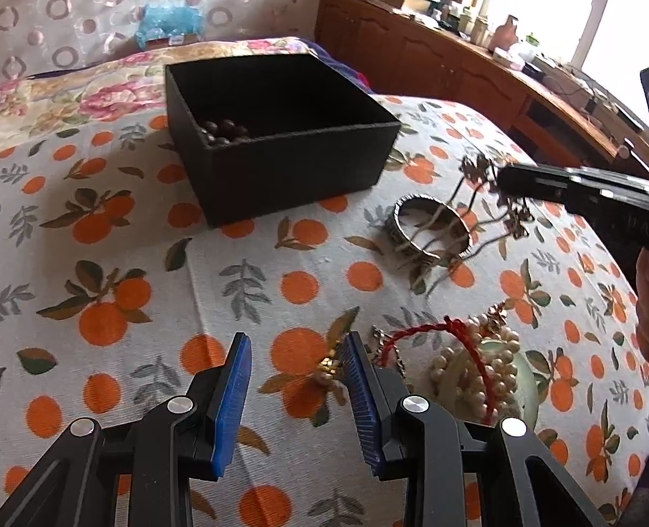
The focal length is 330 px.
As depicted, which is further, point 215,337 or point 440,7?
point 440,7

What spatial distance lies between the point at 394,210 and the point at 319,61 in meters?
0.145

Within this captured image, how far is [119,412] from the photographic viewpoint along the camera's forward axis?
0.115 m

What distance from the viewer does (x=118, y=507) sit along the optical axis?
0.090m

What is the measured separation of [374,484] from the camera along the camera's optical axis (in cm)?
12.3

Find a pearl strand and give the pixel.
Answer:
[477,367]

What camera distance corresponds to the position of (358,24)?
154.9 centimetres

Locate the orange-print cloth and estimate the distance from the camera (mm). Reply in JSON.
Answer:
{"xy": [136, 281], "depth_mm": 154}

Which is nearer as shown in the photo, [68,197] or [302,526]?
[302,526]

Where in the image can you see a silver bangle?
(432,228)

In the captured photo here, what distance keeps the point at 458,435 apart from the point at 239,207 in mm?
158

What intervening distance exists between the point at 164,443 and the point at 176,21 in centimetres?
202.9

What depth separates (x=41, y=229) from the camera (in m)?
0.154

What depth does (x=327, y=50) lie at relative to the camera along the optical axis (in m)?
1.849

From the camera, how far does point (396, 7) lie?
1321mm

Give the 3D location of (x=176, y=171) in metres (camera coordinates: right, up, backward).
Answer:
(-0.101, 0.064, -0.208)

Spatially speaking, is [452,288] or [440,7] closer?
[452,288]

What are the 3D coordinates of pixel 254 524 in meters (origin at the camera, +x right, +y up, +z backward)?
(-0.026, -0.106, -0.102)

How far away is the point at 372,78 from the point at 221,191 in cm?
181.3

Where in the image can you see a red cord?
(455,327)

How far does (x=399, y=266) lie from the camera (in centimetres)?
20.1
